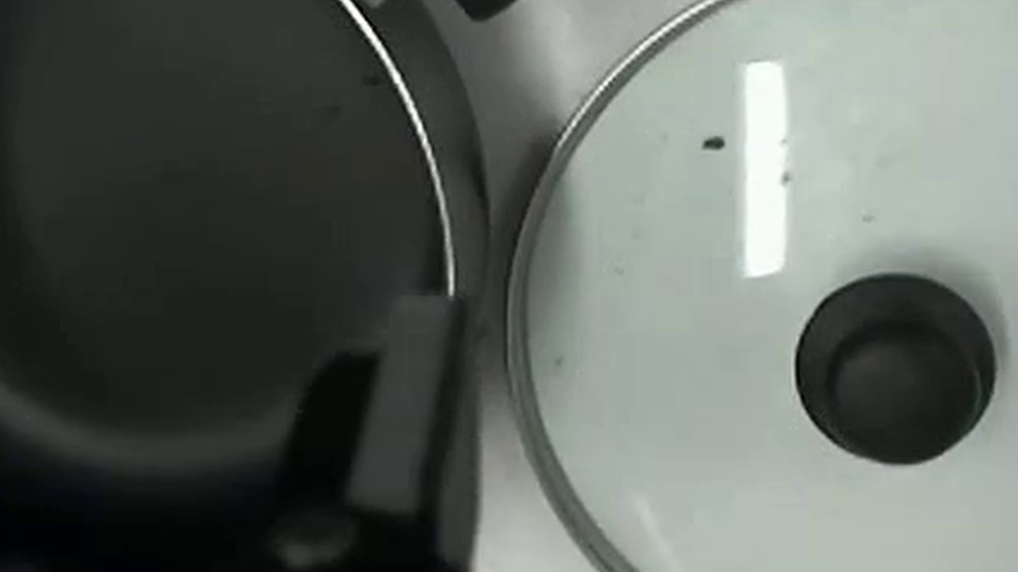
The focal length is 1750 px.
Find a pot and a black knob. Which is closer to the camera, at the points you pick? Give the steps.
Pot: at (39, 153), depth ≈ 59.2 cm
Black knob: at (897, 356), depth ≈ 50.7 cm
Comparison: 50.7 < 59.2
Answer: black knob
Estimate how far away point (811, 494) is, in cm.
58.5
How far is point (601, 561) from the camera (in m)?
0.598
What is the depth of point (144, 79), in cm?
58.0
